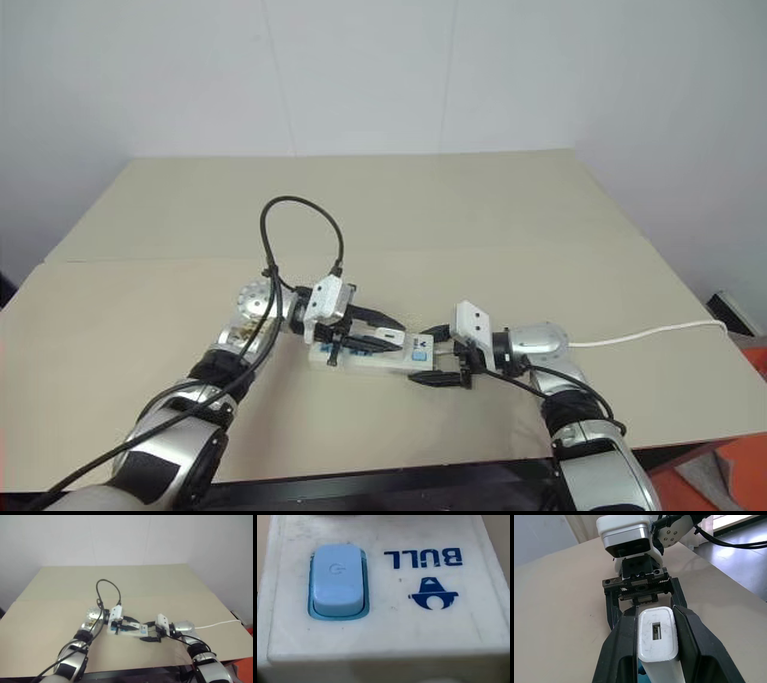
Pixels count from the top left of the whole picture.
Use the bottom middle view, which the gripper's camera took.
[request] Estimate, in the real 3D scene, the distance from the long flat white power strip @ 427,588 to the pale blue switch @ 335,581. A rough figure will do. Answer in a sentence.
[reply] Between the long flat white power strip @ 427,588 and the pale blue switch @ 335,581, the distance is 0.02m.
[request] Find the depth of the pale blue switch @ 335,581. A rough figure will do. Answer in a sentence.
[reply] Looking through the camera, the pale blue switch @ 335,581 is about 0.08m away.
